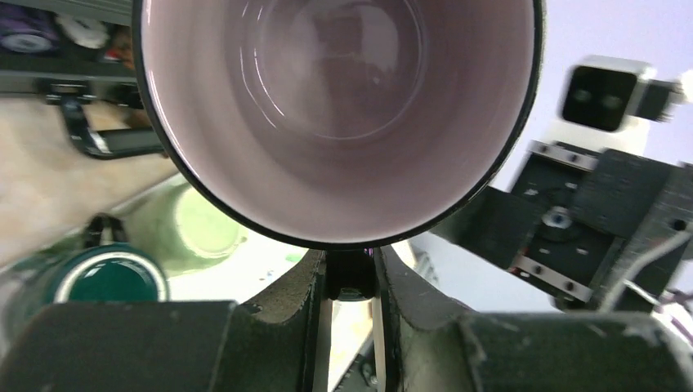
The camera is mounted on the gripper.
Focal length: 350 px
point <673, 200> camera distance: 18.6 cm
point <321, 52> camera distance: 12.8 cm
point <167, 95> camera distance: 8.6 cm
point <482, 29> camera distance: 9.8 cm
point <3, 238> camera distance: 27.9 cm
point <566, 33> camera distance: 64.3 cm
